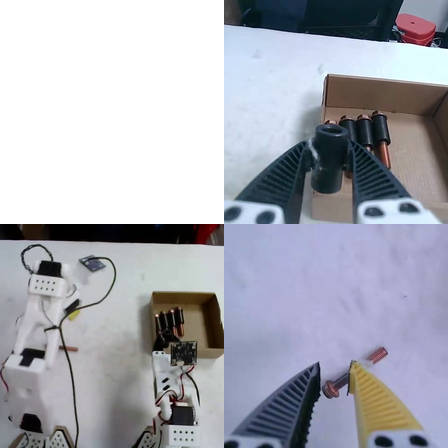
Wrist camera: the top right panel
estimated 3D distance, the black cylindrical sleeve at column 330, row 134 to the open brown cardboard box at column 389, row 95 (cm) = 15.7
farther-by point column 264, row 56 vs the black cylindrical sleeve at column 330, row 134 (cm) = 23.1
the open brown cardboard box at column 389, row 95 z-depth (cm) = 25.9
point column 405, row 18 camera distance (cm) = 122.1
more remote of point column 440, row 122 and point column 268, row 19 = point column 268, row 19
point column 389, row 133 depth from viewpoint (cm) = 25.2
